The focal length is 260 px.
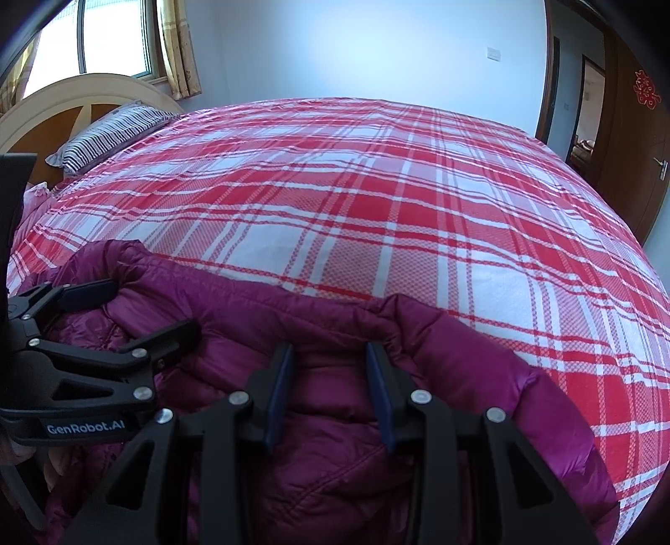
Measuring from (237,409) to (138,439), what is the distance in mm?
35

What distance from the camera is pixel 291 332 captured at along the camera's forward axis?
0.118 meters

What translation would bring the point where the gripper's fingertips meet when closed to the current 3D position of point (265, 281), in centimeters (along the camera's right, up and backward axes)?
(-3.6, 3.9, -1.3)

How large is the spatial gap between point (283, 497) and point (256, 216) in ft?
0.589

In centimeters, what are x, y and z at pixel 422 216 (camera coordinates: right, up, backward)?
(7.1, 5.1, -17.8)

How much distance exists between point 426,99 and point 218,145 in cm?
136.5

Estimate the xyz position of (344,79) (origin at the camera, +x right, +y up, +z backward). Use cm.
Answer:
(10.4, 122.0, -115.8)

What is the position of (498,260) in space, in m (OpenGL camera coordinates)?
(0.117, 0.017, -0.147)

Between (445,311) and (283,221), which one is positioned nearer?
(445,311)

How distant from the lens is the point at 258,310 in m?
0.123

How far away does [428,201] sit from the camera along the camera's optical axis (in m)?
0.195

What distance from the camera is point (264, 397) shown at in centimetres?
7.7

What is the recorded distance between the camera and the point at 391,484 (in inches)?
2.96

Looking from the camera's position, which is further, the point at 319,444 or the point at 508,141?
the point at 508,141

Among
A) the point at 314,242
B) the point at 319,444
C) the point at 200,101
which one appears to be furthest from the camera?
the point at 200,101

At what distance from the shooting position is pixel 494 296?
12.8cm

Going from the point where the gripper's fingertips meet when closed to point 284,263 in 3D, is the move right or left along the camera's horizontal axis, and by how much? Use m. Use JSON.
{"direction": "left", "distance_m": 0.027}

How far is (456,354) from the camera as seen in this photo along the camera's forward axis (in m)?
0.100

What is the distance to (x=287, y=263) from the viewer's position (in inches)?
5.93

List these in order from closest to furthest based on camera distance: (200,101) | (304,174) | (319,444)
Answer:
(319,444), (304,174), (200,101)

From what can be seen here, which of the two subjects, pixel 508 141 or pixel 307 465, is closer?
pixel 307 465

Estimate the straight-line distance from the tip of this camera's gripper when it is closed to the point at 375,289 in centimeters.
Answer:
4.3

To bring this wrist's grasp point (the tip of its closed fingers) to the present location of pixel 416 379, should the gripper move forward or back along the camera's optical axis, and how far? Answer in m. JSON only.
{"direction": "back", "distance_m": 0.025}

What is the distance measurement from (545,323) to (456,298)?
0.209 feet

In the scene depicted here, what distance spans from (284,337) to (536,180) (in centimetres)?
39.9

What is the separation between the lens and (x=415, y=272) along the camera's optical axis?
0.142m

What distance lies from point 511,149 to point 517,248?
38.5 cm
